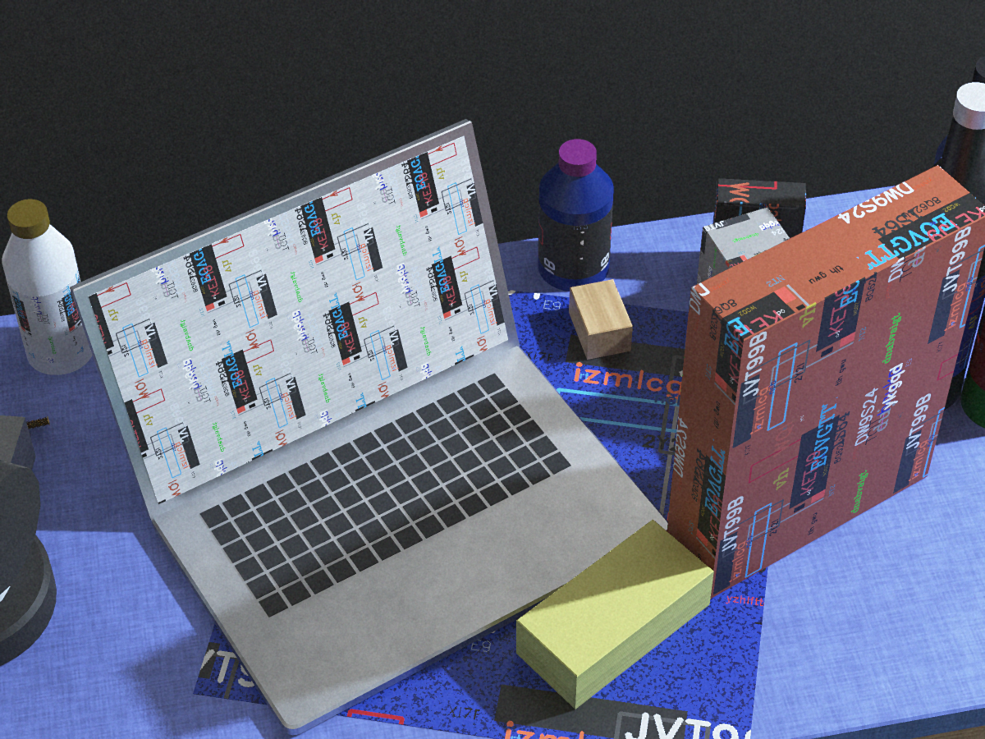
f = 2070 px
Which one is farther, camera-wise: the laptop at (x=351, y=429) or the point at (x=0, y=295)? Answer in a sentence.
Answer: The point at (x=0, y=295), it's more distant.
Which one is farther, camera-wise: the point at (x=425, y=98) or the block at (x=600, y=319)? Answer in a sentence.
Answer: The point at (x=425, y=98), it's more distant.
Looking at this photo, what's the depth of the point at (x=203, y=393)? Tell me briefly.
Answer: Somewhere near 1.54 meters.
